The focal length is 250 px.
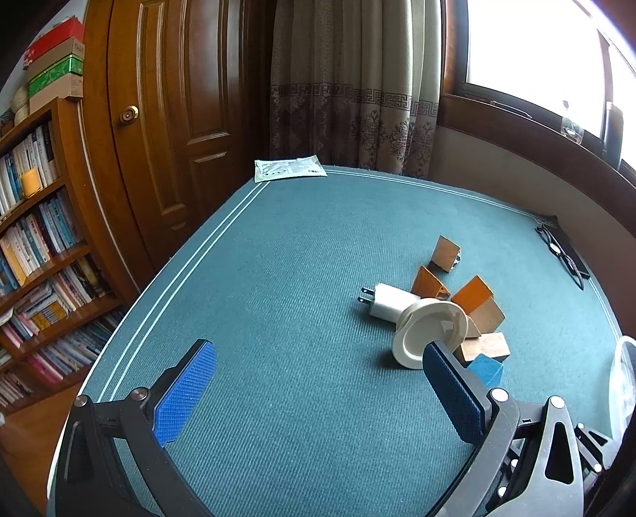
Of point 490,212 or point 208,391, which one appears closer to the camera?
point 208,391

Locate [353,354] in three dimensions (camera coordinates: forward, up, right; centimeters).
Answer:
(19.8, -7.3, 3.0)

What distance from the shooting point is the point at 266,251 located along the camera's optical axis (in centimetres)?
29.6

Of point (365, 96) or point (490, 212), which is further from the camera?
point (365, 96)

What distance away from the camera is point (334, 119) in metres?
0.710

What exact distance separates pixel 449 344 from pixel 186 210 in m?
1.035

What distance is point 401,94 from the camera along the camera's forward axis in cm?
52.0

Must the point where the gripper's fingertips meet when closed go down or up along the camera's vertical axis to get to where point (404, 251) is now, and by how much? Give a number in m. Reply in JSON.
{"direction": "up", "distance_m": 0.057}

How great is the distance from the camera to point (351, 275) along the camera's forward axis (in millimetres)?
269

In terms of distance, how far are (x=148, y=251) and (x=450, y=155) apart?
1.205m

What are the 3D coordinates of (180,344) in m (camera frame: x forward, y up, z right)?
(0.195, -0.070, -0.128)

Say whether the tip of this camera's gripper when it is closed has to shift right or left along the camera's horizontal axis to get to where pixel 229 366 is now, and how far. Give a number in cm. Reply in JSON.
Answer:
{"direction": "left", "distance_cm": 7.4}

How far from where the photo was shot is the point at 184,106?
0.667 m

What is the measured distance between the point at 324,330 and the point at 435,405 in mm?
120

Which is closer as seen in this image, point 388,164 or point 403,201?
point 403,201

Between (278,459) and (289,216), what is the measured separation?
0.311 metres

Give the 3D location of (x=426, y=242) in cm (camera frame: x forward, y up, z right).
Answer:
(31.7, 3.8, 15.2)

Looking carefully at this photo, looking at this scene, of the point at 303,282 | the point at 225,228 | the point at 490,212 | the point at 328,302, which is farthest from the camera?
the point at 490,212

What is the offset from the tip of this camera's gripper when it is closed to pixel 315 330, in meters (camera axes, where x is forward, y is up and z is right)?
(0.085, -0.020, -0.002)

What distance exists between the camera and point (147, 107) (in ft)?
1.871

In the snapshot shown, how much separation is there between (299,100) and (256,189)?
1.701 feet

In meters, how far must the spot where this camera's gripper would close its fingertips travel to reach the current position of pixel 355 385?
0.079

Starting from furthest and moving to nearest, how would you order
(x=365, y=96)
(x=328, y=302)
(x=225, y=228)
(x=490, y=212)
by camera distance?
(x=365, y=96), (x=490, y=212), (x=225, y=228), (x=328, y=302)

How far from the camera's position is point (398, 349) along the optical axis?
177 millimetres

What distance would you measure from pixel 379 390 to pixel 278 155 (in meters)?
0.888

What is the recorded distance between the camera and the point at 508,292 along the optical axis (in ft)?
0.812

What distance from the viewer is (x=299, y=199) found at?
1.303 ft
